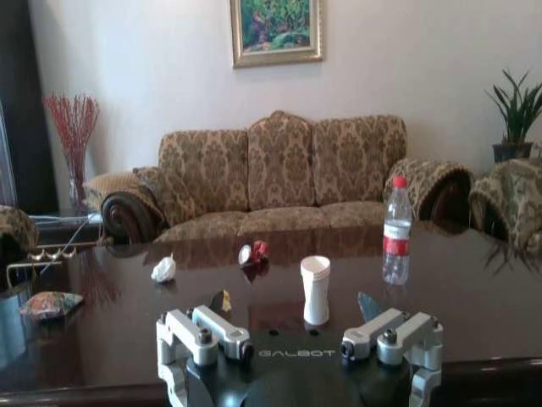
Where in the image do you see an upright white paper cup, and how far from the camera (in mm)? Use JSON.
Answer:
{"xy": [315, 290], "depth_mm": 545}

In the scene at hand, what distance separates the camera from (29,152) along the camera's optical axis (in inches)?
92.17

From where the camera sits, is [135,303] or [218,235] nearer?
[135,303]

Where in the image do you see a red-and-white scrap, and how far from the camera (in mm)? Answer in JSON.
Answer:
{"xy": [252, 252], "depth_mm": 897}

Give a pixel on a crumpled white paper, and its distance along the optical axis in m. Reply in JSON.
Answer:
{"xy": [163, 270], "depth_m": 0.811}

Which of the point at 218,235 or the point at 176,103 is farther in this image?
the point at 176,103

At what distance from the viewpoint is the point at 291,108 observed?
2.473 m

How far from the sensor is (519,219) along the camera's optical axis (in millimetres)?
1291

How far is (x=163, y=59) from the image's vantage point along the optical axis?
2451 mm

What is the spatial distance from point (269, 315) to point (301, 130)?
176.3cm

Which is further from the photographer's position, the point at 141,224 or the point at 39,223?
the point at 39,223

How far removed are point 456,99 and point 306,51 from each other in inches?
54.16

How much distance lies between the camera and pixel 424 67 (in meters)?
2.396

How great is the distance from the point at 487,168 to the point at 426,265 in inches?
86.90

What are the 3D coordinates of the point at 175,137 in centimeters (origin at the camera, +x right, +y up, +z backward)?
(-80.8, 43.4, -226.0)

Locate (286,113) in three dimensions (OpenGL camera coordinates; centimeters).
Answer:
(11.5, 63.4, -244.9)

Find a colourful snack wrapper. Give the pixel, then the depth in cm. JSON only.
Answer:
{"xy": [51, 303], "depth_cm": 66.0}

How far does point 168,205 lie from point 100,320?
1228 millimetres

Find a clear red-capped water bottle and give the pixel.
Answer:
(395, 229)

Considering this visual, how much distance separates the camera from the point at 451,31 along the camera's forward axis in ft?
7.726

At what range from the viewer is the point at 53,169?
8.476 ft

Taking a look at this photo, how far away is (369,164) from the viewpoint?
2146 mm
